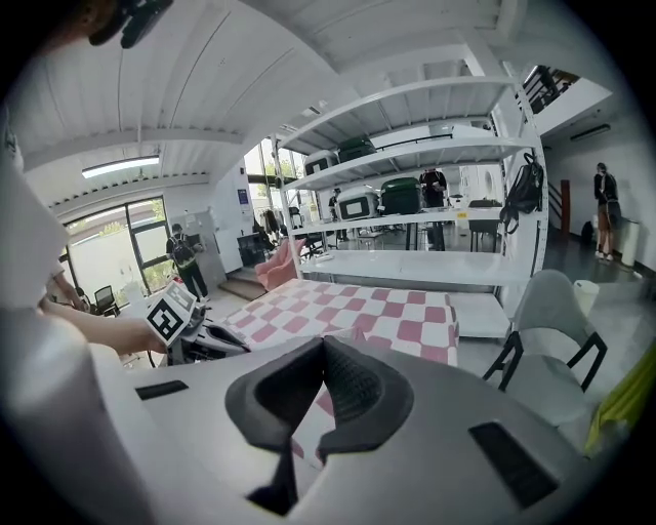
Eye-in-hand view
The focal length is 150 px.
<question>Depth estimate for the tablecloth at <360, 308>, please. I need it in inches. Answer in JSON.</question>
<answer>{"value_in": 21.0}</answer>
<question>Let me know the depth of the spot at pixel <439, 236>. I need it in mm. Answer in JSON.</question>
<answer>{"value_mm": 1752}</answer>
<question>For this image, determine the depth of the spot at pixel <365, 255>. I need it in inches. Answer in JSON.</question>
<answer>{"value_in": 62.7}</answer>
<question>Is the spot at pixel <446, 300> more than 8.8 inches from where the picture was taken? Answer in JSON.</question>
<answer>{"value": true}</answer>
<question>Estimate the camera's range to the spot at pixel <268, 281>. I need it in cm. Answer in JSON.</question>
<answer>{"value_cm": 189.0}</answer>
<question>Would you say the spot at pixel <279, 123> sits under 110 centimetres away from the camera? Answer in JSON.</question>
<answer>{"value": false}</answer>
